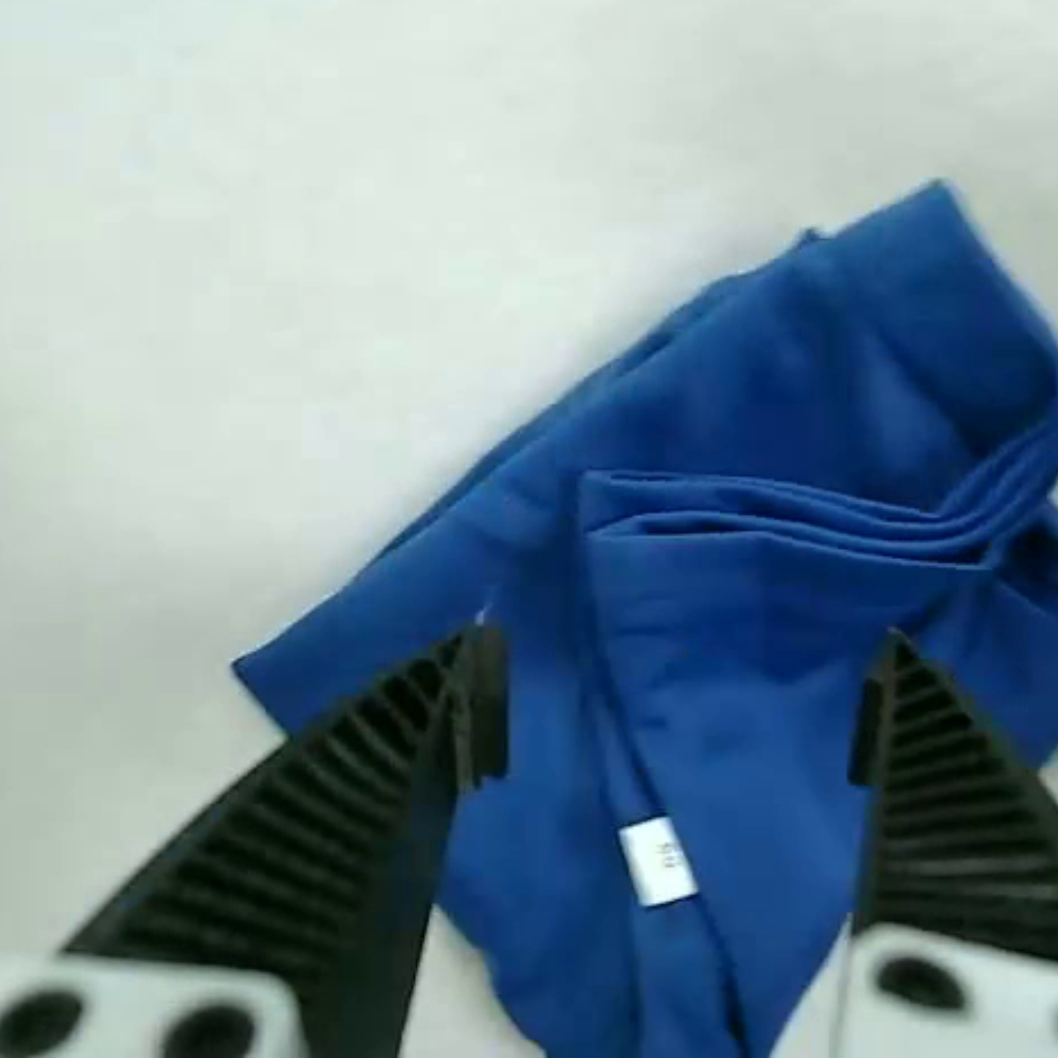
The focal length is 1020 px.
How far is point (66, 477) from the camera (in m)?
0.25
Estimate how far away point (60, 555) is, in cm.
24.8
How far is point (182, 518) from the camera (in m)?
0.24
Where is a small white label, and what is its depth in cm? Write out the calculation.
Location: (659, 861)
Opposite edges: (644, 822), (670, 902)
Span in the image = sqrt((670 - 644)^2 + (902 - 822)^2) = 84 px
Physical span: about 1.8 cm
Depth = focal length * physical span / span in the image = 1020 * 1.8 / 84 = 21.9 cm
